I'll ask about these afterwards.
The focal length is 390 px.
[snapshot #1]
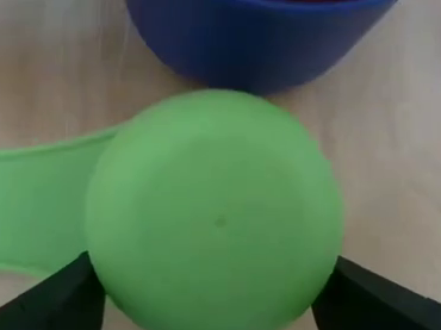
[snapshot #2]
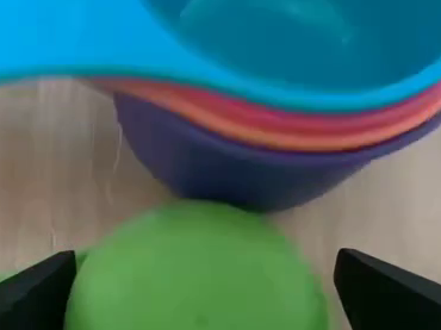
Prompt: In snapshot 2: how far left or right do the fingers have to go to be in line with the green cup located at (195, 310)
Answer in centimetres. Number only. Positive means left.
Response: +0.6

